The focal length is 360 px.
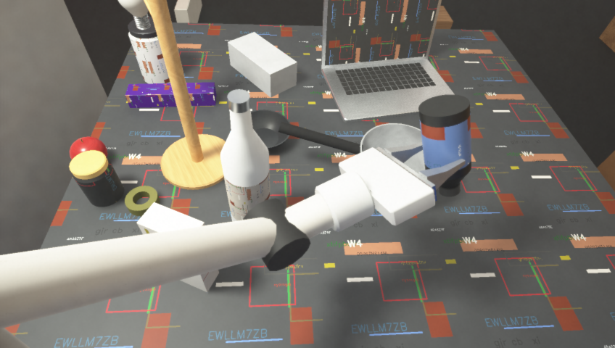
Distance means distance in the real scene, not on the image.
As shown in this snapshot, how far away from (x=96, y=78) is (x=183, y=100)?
87.0cm

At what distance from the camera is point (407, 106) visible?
0.96 meters

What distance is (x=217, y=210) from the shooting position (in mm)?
729

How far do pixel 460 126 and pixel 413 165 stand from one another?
38.8 centimetres

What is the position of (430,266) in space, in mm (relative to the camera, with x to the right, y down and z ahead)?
(228, 172, 678)

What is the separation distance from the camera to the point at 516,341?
601 mm

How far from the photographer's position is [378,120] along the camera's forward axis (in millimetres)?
931

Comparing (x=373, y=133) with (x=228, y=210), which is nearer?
(x=228, y=210)

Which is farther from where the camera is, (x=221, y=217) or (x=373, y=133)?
(x=373, y=133)

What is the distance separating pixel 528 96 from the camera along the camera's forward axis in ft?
3.39

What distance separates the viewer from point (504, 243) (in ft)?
2.36

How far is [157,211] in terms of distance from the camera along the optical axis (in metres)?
0.52

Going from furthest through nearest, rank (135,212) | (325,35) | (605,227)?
(325,35)
(605,227)
(135,212)

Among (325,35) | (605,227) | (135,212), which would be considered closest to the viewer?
(135,212)

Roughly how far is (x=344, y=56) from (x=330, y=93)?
0.13 m

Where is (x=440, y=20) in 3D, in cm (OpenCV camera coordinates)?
(63.6, -73.3, 174.4)

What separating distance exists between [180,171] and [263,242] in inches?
17.07

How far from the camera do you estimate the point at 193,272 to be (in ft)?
1.11

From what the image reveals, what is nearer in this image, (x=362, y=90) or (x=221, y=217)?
(x=221, y=217)

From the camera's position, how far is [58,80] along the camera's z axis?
1084 mm

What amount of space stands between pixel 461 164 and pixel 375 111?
0.49m

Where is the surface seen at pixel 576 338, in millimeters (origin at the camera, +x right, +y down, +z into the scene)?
(449, 274, 610)

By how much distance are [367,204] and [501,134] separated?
0.65 metres
